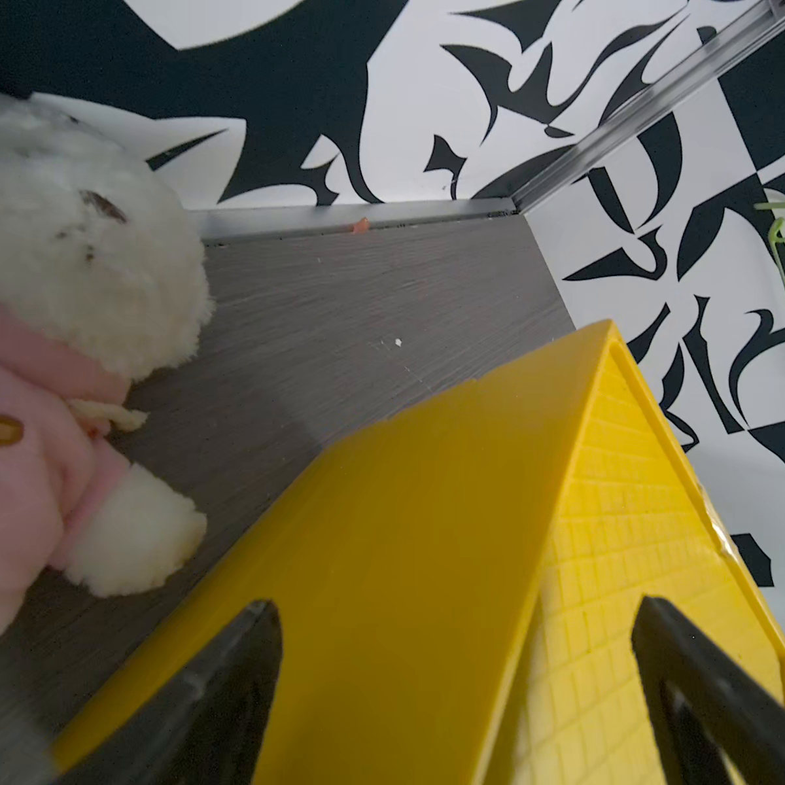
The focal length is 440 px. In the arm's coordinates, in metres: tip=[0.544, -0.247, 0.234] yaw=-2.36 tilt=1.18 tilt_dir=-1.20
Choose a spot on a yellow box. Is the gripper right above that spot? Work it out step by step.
Yellow box: pixel (458, 557)
Spot straight below the gripper: (451, 625)
Offset right in the image ≈ 0.013 m
Offset up in the image ≈ 0.016 m
Image right, in the arm's axes = (cos(yaw), sin(yaw)) = (cos(-2.36), sin(-2.36)) = (-0.710, -0.704)
Image up, in the arm's axes = (-sin(yaw), cos(yaw)) = (0.704, -0.710)
Move = offset right × image right + offset up × image up = 0.013 × (-0.710, -0.704) + 0.016 × (0.704, -0.710) = (0.002, -0.021) m
New position = tip + move = (0.544, -0.247) + (0.002, -0.021) = (0.546, -0.268) m
Distance to move = √(0.002² + (-0.021)²) = 0.021 m
Lined up (within 0.02 m)? 0.021 ≥ 0.02, so no
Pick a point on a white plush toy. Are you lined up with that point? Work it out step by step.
White plush toy: pixel (9, 284)
Spot straight below the gripper: (451, 625)
Offset right in the image ≈ -0.104 m
Offset up in the image ≈ 0.094 m
Image right, in the arm's axes = (cos(yaw), sin(yaw)) = (cos(-2.36), sin(-2.36)) = (-0.710, -0.704)
Image up, in the arm's axes = (-sin(yaw), cos(yaw)) = (0.704, -0.710)
Move = offset right × image right + offset up × image up = -0.104 × (-0.710, -0.704) + 0.094 × (0.704, -0.710) = (0.140, 0.006) m
New position = tip + move = (0.544, -0.247) + (0.140, 0.006) = (0.684, -0.241) m
Distance to move = √(0.140² + 0.006²) = 0.140 m
Lined up (within 0.02 m)? 0.140 ≥ 0.02, so no
